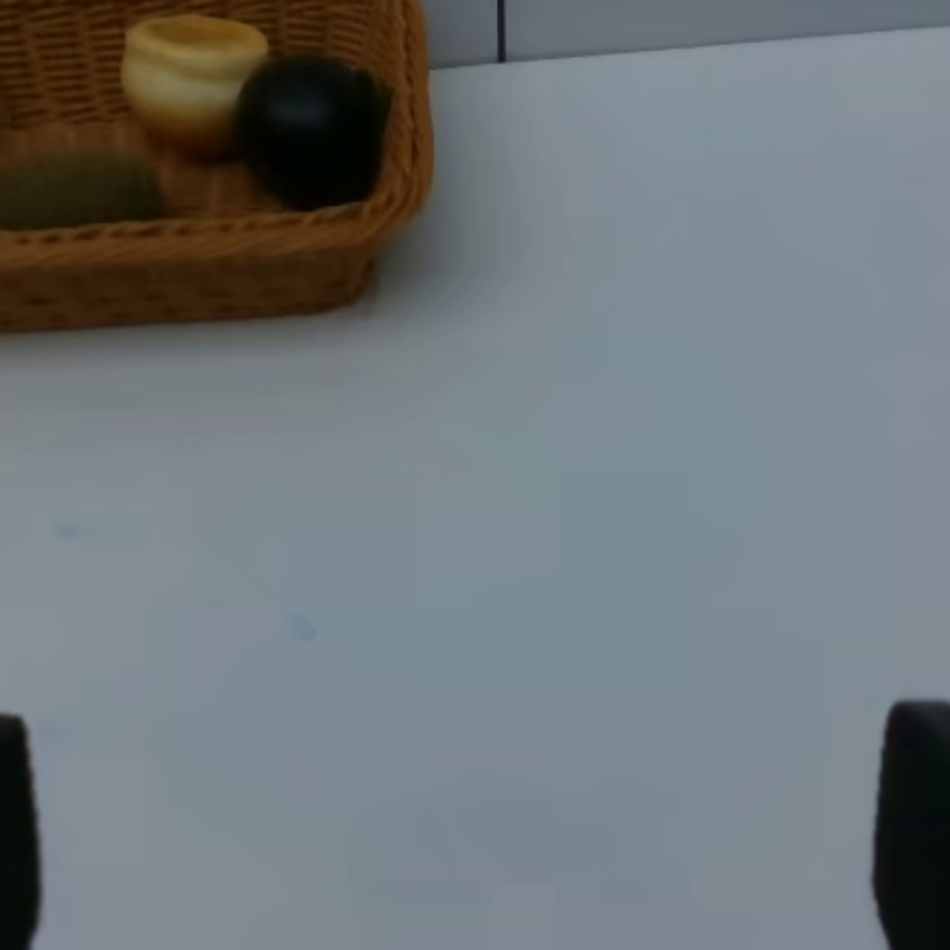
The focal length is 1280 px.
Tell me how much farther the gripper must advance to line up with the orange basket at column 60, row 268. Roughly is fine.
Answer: The orange basket at column 60, row 268 is 38 centimeters ahead.
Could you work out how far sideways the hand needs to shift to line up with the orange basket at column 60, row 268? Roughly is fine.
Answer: 14 centimeters left or so.
